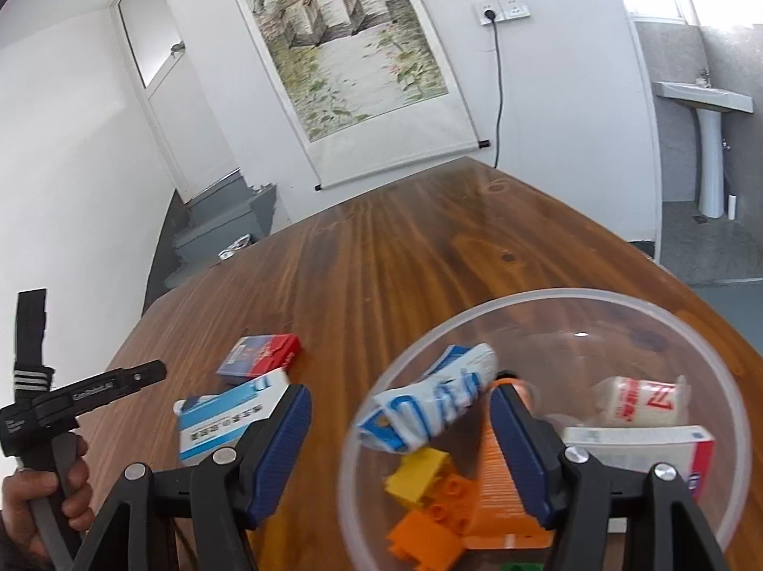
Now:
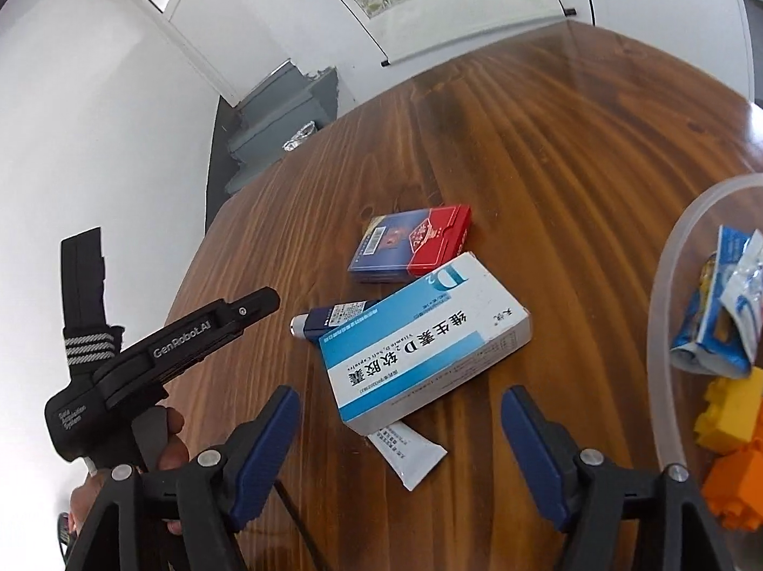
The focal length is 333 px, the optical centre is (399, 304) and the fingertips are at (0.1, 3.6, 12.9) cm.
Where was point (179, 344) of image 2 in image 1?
[90, 394]
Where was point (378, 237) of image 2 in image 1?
[239, 352]
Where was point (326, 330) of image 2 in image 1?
[192, 411]
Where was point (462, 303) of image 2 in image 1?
[262, 400]
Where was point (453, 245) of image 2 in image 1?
[277, 362]
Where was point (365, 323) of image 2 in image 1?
[209, 406]
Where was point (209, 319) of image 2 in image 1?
[112, 381]
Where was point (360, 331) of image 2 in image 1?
[205, 410]
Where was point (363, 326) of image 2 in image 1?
[207, 407]
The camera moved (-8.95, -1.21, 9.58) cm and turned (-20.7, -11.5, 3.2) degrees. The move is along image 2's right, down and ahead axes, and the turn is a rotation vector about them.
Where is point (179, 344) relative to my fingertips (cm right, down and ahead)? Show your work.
In image 1: (90, 394)
Lens distortion: too large to triangulate
Depth ≈ 13.2 cm
Right of the camera ≈ -10.5 cm
Down from the camera ≈ 1.9 cm
Offset = (right, down, depth) − fingertips = (-10.5, 1.9, 13.2) − (0.1, 3.6, 12.9) = (-10.6, -1.7, 0.3) cm
Between the fingers? no
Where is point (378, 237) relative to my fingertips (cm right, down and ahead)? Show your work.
In image 1: (239, 352)
Lens distortion: too large to triangulate
Depth ≈ 26.5 cm
Right of the camera = (x − centre x) × depth / focal length = (378 − 399) × 26.5 / 333 = -1.7 cm
Down from the camera = (y − centre y) × depth / focal length = (237 − 304) × 26.5 / 333 = -5.3 cm
Offset = (right, down, depth) − fingertips = (-1.7, -5.3, 26.5) − (0.1, 3.6, 12.9) = (-1.8, -8.9, 13.6) cm
Between the fingers? no
